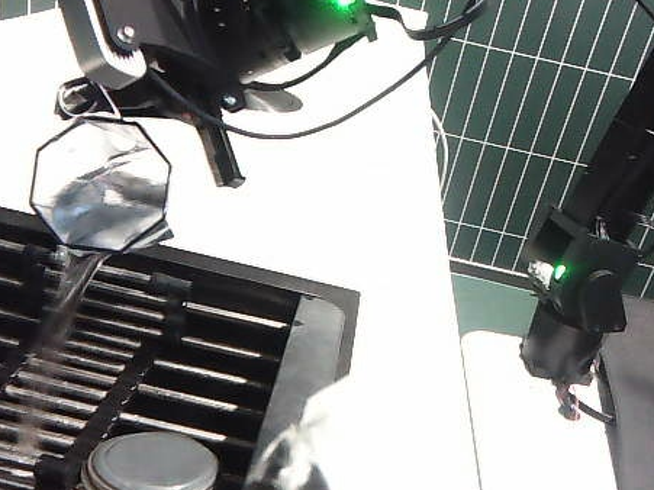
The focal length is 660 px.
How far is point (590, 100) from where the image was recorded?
2.044m

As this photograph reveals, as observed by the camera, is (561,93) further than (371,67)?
Yes

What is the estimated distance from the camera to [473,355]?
0.595m

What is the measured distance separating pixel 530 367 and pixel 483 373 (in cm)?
4.6

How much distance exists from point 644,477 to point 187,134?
60.5 centimetres

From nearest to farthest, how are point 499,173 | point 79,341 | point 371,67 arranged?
point 79,341
point 371,67
point 499,173

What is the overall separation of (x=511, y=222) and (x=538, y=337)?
1745 millimetres

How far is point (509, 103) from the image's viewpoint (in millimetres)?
2076

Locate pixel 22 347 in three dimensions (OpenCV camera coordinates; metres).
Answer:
(-0.230, 0.077, 0.516)

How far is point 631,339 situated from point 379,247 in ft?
0.856

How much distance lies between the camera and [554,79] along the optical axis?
2026mm

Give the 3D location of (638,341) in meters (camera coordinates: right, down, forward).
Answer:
(0.303, 0.094, 0.636)

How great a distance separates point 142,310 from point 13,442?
130 mm

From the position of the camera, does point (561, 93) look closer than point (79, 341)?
No

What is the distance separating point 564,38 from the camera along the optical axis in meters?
1.967

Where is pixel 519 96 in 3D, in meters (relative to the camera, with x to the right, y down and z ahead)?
(0.617, -0.476, 2.062)

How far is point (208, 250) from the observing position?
0.573m

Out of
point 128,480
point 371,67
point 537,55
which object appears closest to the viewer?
point 128,480

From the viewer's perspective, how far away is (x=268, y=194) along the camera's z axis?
2.299ft

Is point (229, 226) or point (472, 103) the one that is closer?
point (229, 226)

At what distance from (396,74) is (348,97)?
0.287m

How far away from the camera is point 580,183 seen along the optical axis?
0.535 m

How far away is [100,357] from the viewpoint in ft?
1.714
